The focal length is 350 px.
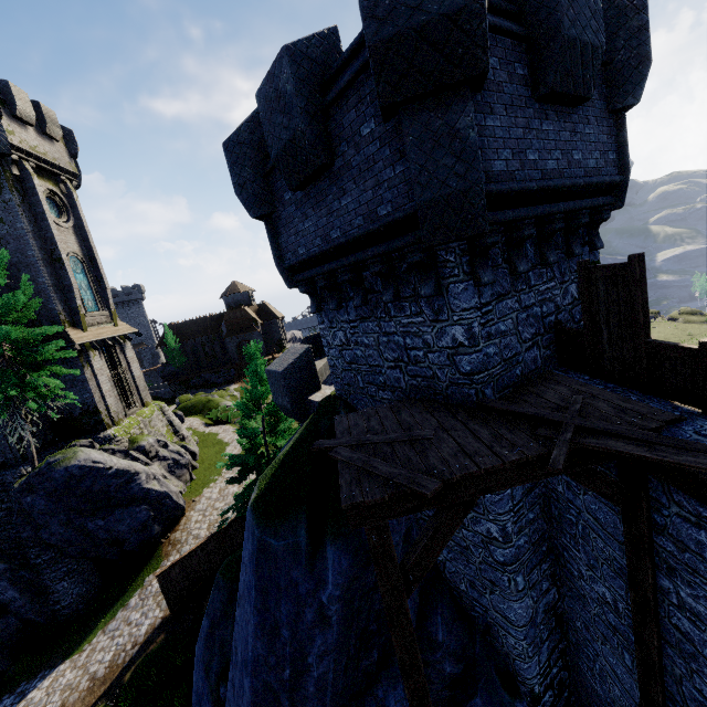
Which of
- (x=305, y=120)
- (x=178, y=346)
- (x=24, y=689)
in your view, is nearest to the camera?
(x=305, y=120)

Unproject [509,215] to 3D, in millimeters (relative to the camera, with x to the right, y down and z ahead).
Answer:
(2356, -2073, 5328)

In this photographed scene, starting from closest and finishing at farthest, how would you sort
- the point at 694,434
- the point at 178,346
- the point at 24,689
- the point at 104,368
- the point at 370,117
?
the point at 694,434 < the point at 370,117 < the point at 24,689 < the point at 104,368 < the point at 178,346

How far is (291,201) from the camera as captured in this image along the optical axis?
25.5 feet

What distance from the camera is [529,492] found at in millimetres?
6629

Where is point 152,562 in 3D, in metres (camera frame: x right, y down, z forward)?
(-10.74, 11.21, 18.94)

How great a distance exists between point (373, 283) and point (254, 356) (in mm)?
11893

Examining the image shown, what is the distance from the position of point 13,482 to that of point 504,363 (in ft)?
81.4

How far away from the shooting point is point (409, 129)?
15.3 ft

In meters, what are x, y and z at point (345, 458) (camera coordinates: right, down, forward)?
(-0.12, 1.53, 5.13)

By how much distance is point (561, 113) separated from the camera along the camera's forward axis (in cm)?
596

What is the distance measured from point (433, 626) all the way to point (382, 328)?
6.60 m

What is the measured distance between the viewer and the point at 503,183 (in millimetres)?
5113

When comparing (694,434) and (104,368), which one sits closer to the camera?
(694,434)

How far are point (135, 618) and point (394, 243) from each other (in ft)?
67.8

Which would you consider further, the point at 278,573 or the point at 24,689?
the point at 24,689

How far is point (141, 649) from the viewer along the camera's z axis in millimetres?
15039

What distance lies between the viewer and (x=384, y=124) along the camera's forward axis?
5.05m

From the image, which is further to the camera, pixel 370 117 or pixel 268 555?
pixel 268 555

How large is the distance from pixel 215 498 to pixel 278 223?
19.7 meters

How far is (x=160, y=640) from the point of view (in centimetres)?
1527

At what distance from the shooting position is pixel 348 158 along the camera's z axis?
588 centimetres

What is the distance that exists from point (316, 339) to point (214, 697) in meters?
11.1
